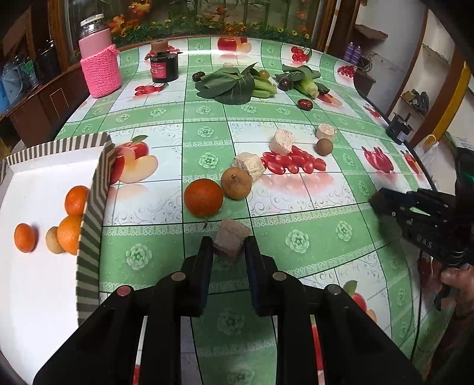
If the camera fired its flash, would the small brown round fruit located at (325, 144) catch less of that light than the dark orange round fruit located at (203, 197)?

yes

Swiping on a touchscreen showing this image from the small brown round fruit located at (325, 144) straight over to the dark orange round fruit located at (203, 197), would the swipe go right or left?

left

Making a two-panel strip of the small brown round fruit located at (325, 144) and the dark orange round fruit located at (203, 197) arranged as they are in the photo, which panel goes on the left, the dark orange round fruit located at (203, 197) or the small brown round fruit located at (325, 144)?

the dark orange round fruit

